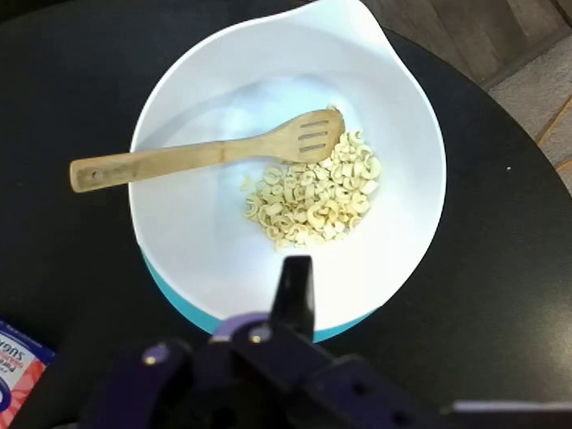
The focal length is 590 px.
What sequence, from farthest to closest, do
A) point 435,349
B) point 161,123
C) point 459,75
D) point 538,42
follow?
1. point 538,42
2. point 435,349
3. point 459,75
4. point 161,123

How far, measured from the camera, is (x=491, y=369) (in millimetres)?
778

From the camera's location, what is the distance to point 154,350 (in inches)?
4.42

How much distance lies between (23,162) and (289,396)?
662 mm

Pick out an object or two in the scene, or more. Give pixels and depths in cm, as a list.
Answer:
- slotted wooden spatula (194, 157): 55.0 cm

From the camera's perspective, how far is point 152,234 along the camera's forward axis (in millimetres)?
549

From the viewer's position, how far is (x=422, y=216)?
54.6 centimetres

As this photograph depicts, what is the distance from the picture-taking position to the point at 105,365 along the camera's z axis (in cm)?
77.6

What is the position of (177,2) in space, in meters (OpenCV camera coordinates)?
(-0.108, -0.217, 0.627)

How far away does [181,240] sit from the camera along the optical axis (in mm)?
582

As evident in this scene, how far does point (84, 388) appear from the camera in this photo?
78.6 centimetres

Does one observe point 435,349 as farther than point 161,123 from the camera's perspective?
Yes

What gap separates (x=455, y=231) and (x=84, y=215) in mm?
436

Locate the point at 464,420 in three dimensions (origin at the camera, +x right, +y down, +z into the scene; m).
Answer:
(0.029, 0.033, 0.091)

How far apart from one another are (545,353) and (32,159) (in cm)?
68.1

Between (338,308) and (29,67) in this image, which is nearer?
(338,308)

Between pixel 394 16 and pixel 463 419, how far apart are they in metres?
1.34

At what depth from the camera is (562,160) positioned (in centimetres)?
141.3
